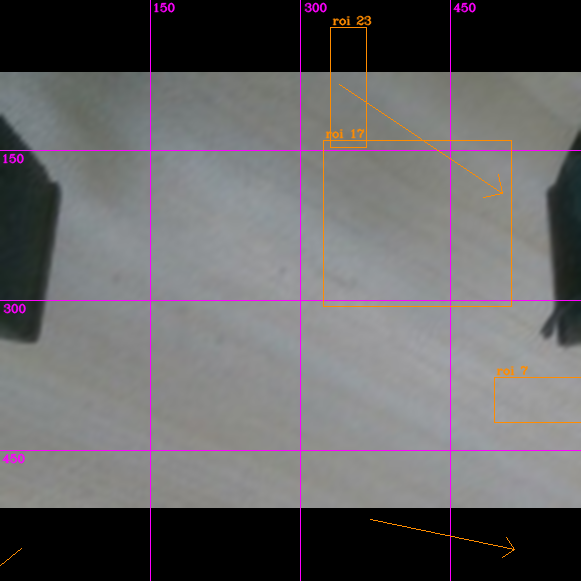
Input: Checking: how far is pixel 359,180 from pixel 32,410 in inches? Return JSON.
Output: {"result_in": 2.8}
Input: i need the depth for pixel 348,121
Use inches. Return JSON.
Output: {"result_in": 4.7}
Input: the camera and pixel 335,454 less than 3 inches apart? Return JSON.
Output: {"result": false}
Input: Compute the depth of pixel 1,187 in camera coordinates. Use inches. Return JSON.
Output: {"result_in": 3.5}
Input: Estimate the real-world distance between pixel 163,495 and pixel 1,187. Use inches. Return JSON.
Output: {"result_in": 3.0}
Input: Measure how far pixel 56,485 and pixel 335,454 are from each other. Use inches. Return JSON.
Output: {"result_in": 2.1}
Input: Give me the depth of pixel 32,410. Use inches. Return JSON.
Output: {"result_in": 5.5}
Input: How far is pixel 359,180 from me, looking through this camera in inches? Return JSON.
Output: {"result_in": 4.8}
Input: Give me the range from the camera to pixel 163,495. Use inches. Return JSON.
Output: {"result_in": 5.7}
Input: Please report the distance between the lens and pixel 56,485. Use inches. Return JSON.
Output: {"result_in": 5.7}
